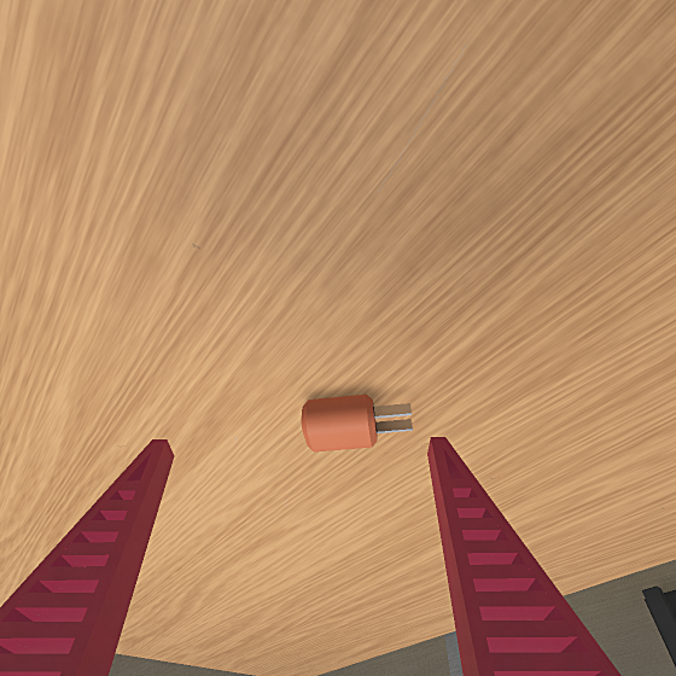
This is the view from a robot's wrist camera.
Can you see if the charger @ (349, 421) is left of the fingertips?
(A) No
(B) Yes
A

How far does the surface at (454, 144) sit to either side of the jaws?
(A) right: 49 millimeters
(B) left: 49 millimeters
A

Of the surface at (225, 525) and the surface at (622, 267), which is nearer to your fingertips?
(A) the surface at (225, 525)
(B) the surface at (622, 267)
B

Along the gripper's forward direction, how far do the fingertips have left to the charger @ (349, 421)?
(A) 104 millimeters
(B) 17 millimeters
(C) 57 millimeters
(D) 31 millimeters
C

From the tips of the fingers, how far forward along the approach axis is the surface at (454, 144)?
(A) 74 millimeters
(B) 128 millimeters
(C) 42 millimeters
A

